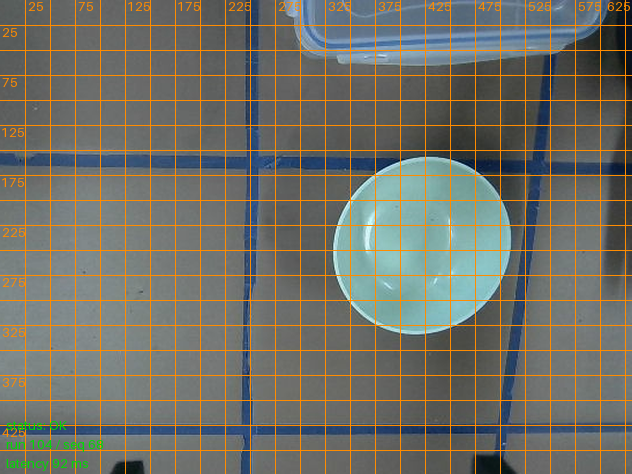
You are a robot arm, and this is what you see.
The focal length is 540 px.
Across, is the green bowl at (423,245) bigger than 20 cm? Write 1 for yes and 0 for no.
0
